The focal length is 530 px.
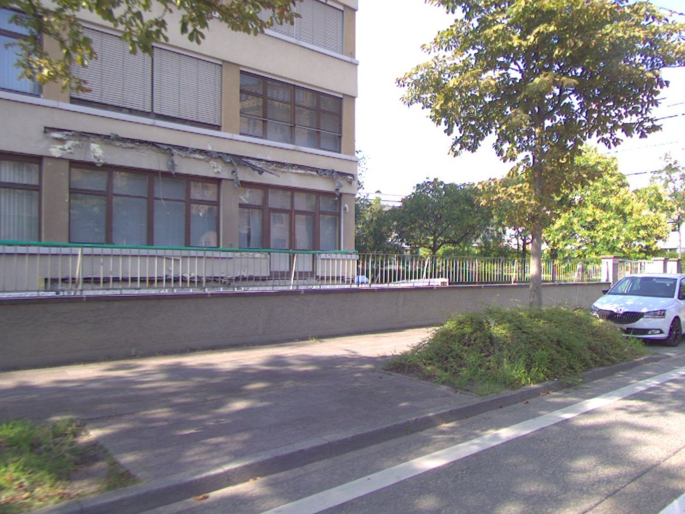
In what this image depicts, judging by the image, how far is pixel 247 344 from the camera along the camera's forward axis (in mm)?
9484

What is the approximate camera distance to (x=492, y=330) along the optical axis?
299 inches

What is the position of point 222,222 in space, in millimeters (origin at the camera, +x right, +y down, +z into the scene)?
(-4426, -1201, 19341)

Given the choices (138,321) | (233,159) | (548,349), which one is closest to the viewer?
(548,349)

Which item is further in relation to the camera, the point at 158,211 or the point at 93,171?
the point at 158,211

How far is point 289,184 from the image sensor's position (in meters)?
21.2

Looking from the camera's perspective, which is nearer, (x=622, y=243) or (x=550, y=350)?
(x=550, y=350)

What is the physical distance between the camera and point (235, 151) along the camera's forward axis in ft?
64.5

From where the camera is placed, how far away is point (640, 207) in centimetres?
2662

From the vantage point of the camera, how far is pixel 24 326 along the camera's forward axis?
24.1 feet

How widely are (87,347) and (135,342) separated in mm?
700

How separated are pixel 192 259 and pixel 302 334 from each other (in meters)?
9.31

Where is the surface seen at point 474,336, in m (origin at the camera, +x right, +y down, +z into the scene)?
(1.88, 1.10, 7.57)

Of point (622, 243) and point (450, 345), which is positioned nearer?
point (450, 345)

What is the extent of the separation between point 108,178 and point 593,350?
14.9 metres

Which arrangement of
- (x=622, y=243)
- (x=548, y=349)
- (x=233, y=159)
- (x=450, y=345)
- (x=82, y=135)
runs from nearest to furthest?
1. (x=548, y=349)
2. (x=450, y=345)
3. (x=82, y=135)
4. (x=233, y=159)
5. (x=622, y=243)

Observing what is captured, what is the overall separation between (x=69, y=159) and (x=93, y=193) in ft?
3.89

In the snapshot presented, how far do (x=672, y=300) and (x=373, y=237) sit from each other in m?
28.3

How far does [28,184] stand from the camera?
15476 mm

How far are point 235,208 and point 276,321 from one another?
10368 mm

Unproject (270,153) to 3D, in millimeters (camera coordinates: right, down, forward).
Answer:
(-2814, -3882, 20612)

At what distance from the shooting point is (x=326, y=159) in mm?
22377

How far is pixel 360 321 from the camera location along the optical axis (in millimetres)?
11455
